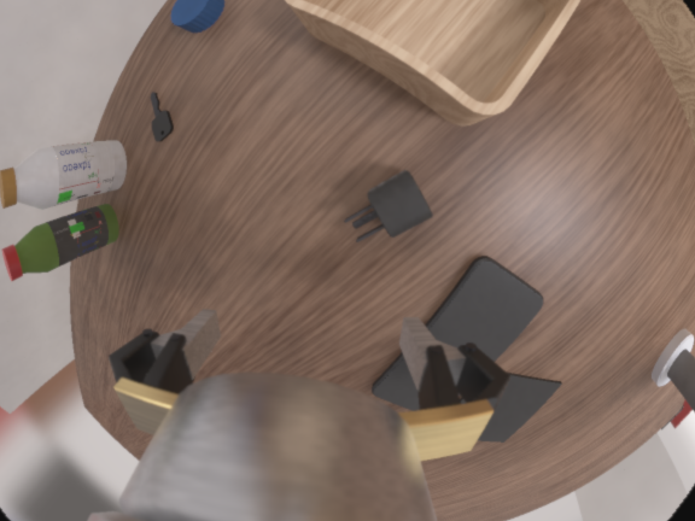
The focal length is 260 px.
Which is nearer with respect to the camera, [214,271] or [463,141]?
[463,141]

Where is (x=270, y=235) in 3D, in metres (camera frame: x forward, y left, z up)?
(0.180, 0.054, 0.017)

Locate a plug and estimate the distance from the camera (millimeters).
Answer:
(393, 206), 127 millimeters

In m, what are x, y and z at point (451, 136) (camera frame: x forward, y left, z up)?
(0.138, -0.063, 0.073)

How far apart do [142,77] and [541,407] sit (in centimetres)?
50.8

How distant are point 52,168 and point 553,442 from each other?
617 millimetres

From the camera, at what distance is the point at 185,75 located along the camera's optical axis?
143 mm

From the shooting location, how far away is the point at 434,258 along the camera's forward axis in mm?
167

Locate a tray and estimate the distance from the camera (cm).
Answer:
(439, 24), 10.9 cm

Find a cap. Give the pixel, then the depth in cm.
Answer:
[197,9], 10.4 cm

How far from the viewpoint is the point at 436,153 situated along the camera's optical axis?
143mm

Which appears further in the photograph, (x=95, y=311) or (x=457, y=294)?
(x=95, y=311)

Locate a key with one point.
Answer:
(161, 121)

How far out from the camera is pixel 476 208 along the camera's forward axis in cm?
15.1

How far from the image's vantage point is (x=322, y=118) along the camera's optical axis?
14.6 centimetres

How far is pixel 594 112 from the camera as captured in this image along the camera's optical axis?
10.7cm

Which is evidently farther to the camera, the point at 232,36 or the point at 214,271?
the point at 214,271

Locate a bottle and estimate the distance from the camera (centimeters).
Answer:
(64, 174), 11.3 centimeters

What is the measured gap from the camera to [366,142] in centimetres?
14.8

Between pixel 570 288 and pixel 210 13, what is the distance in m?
0.344

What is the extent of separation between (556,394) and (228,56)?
1.405 feet

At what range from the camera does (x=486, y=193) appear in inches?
5.76

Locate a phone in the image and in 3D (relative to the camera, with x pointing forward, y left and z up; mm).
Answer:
(469, 316), at (169, -86, -40)
